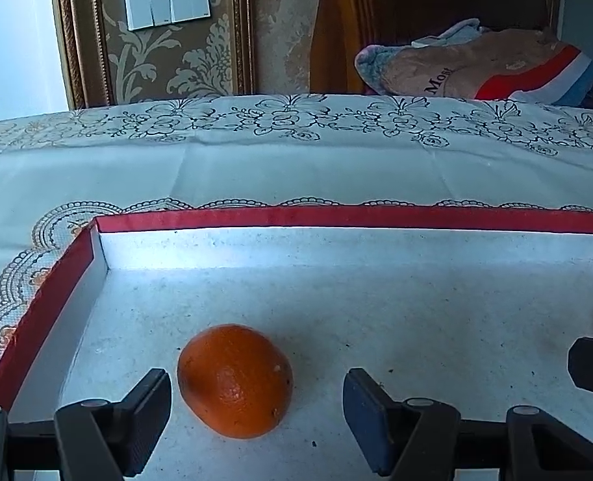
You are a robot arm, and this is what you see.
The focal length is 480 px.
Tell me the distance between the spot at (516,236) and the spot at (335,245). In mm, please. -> Approximately 108 mm
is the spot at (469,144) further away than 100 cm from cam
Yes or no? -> No
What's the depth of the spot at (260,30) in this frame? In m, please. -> Approximately 1.027 m
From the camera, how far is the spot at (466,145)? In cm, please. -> Approximately 42.8 cm
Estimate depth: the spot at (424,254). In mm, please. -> Approximately 264 mm
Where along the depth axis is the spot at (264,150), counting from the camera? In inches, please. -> Approximately 15.9 in
